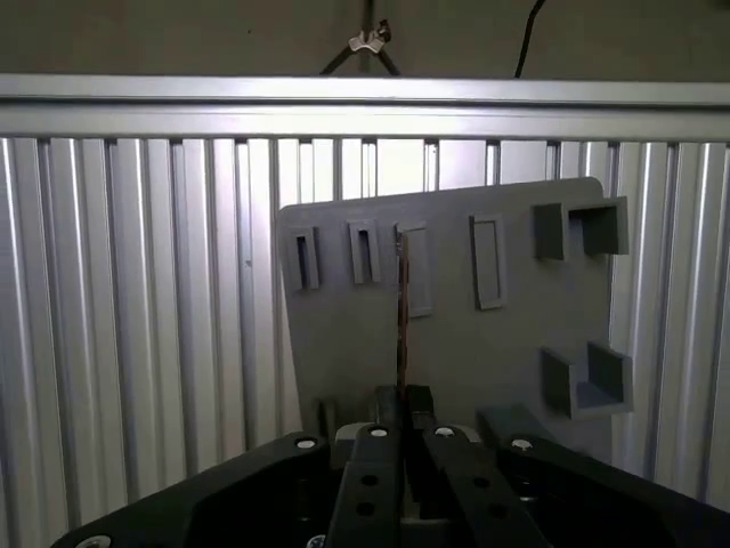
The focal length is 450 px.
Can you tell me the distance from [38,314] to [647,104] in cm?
41.1

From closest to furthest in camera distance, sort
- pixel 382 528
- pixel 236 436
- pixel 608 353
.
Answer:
pixel 382 528, pixel 608 353, pixel 236 436

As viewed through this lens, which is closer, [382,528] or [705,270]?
[382,528]

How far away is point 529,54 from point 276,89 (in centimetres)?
93.6

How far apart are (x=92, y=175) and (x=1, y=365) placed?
137 millimetres

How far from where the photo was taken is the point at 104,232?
27.9cm

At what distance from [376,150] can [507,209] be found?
3.51 inches

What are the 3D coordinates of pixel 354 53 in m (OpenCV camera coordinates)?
(-0.019, -0.366, 0.727)

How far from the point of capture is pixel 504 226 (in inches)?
11.05

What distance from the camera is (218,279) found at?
286 millimetres

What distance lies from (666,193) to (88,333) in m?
0.387

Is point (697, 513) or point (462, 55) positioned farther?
point (462, 55)

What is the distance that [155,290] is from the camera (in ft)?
0.933

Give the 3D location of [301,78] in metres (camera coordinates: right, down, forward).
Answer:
(-0.039, -0.122, 0.274)

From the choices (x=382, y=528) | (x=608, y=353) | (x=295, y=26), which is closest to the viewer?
(x=382, y=528)

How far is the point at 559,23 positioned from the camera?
1.008m

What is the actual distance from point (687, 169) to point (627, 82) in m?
0.069

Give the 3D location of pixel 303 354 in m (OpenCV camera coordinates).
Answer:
(-0.039, 0.048, 0.285)

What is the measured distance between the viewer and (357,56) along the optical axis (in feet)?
2.466

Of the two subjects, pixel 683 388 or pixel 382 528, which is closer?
pixel 382 528

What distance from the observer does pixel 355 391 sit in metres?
0.289

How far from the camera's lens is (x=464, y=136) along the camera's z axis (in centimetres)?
28.3

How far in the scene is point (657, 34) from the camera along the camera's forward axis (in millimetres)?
1021
